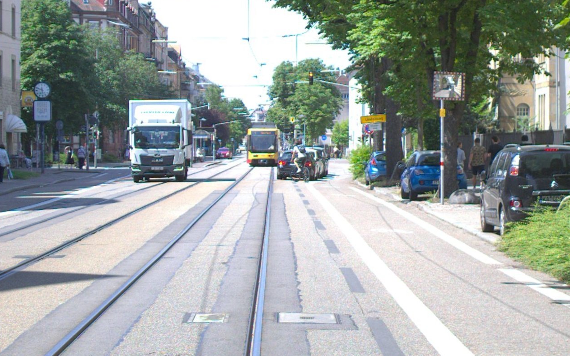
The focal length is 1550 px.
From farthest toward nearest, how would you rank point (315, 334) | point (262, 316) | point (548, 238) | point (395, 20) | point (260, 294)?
point (395, 20) → point (548, 238) → point (260, 294) → point (262, 316) → point (315, 334)

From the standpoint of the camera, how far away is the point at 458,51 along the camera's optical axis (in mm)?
41695

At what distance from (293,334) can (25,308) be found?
3.13 m

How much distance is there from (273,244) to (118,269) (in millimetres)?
5496

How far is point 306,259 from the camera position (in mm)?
21287

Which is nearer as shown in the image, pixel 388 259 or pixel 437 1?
pixel 388 259

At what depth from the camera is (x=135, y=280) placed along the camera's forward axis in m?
17.7

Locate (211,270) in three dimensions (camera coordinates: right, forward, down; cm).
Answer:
(-91, 1906, 113)

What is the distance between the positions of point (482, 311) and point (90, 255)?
7.81 metres

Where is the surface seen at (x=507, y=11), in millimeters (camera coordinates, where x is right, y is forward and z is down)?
(5446, 37757, -4049)

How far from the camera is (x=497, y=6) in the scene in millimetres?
40651

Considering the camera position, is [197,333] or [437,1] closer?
[197,333]

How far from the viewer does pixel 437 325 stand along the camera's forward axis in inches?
537

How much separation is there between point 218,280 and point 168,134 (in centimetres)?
5088

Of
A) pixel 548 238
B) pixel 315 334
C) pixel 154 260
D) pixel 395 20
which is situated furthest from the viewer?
pixel 395 20

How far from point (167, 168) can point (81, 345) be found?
54974mm

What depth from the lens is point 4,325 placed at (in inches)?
517

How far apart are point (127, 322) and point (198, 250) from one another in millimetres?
9180

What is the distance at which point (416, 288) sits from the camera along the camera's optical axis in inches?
680

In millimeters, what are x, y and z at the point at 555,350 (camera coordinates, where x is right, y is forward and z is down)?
(2149, 12294, 1362)

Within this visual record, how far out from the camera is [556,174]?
26370 mm

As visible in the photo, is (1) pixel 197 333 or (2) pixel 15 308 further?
(2) pixel 15 308

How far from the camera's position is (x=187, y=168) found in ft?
219
